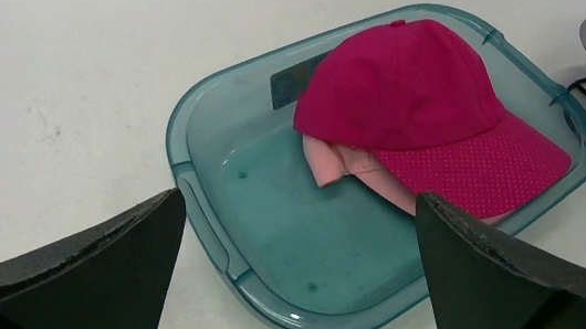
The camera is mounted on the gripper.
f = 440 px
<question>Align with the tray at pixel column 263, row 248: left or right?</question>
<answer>Left.</answer>
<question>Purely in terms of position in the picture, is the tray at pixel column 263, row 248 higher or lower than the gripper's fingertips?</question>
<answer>Lower.</answer>
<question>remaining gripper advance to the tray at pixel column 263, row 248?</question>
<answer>9.2 centimetres.</answer>
